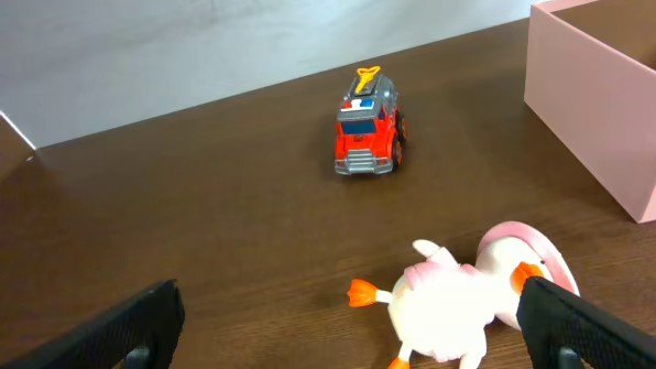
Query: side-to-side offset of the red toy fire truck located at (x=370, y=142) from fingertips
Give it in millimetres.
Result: 16 millimetres right or so.
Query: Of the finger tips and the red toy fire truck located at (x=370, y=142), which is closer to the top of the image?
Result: The red toy fire truck located at (x=370, y=142) is closer to the top edge than the finger tips.
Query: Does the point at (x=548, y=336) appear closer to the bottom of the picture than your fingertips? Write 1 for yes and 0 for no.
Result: 1.
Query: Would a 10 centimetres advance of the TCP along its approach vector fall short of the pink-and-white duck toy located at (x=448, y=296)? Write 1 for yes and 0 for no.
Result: 0
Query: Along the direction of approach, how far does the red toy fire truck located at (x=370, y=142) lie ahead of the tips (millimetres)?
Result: Looks like 233 millimetres.
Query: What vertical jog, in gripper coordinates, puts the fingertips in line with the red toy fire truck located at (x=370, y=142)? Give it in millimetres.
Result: Go 47 millimetres down.
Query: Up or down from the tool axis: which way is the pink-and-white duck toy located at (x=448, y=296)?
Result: It's down.
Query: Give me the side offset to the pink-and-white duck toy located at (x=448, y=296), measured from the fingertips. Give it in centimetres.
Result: Just about 5.2 centimetres right.
